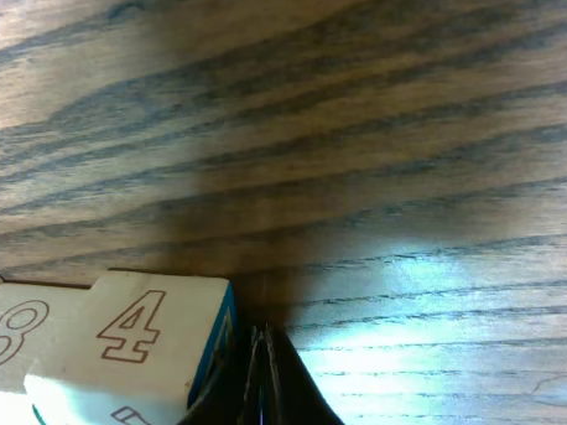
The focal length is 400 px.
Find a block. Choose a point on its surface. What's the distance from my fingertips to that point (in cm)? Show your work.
Where the fingertips would meet: pixel (259, 347), depth ≈ 9.5 cm
Block: pixel (121, 373), depth ≈ 7.2 cm
Ahead = object depth − fingertip depth = 7.2 − 9.5 = -2.3 cm
Right of the fingertips ≈ -2.5 cm
Down from the fingertips ≈ -0.4 cm
Straight-line distance = √(ahead² + right² + down²) = √((-2.3)² + (-2.5)² + (-0.4)²) = 3.4 cm
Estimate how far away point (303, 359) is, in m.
0.098
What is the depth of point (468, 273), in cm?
7.7
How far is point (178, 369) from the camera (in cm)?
7.1
